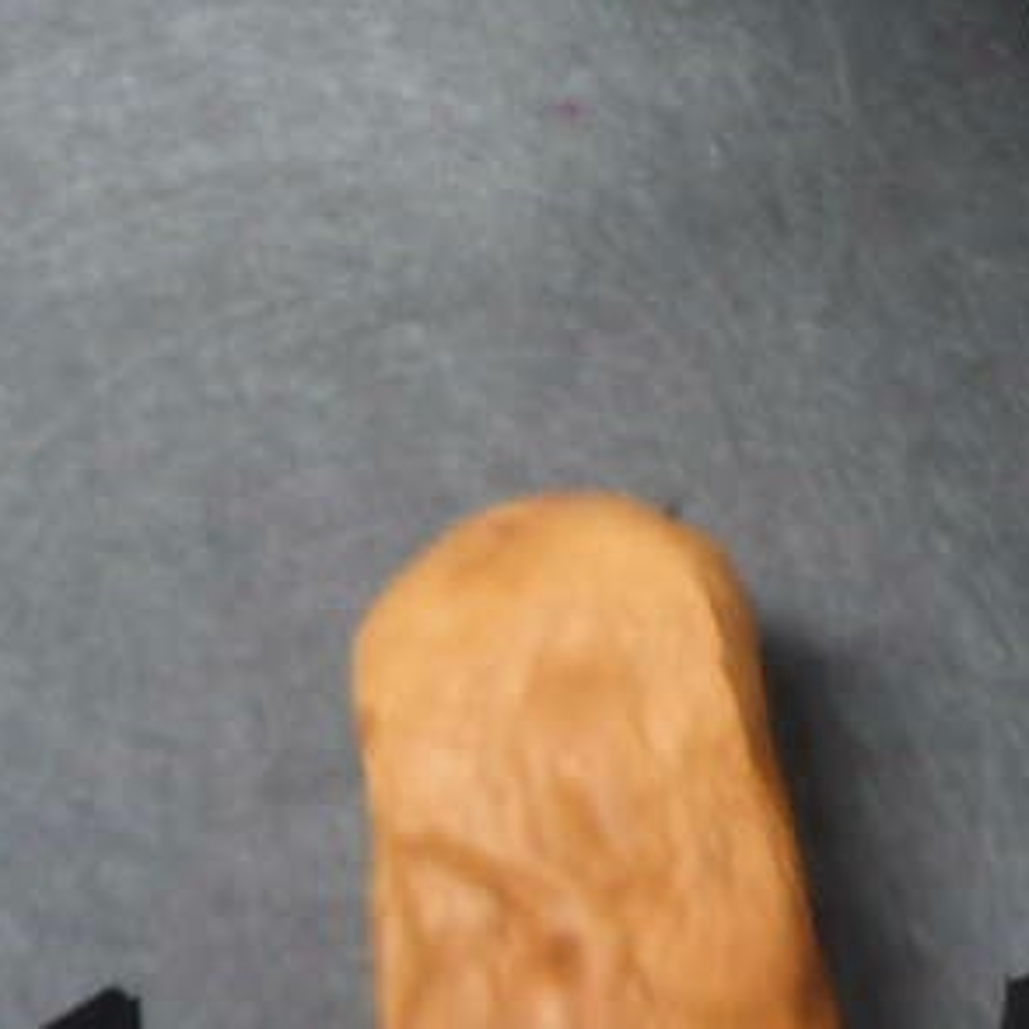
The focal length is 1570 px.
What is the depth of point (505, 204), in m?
0.24
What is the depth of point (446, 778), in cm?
17.3
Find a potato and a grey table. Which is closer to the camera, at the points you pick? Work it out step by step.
Potato: pixel (596, 915), depth ≈ 16.6 cm
Grey table: pixel (57, 351), depth ≈ 23.2 cm
Depths: 16.6 < 23.2
Closer to the camera: potato
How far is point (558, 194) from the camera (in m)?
0.24
